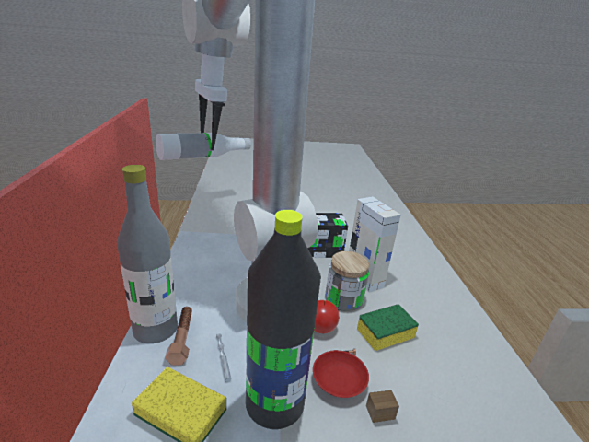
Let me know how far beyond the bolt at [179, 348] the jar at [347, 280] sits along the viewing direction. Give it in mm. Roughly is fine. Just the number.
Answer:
113
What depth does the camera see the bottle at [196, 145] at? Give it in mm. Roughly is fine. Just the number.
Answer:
881
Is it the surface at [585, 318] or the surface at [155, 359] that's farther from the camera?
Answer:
surface at [585, 318]
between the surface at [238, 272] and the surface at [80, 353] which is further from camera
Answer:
surface at [80, 353]
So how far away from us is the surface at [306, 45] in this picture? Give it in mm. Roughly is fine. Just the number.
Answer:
505
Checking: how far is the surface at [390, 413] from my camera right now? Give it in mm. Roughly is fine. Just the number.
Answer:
538
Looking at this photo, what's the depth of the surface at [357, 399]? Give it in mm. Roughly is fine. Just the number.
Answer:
572
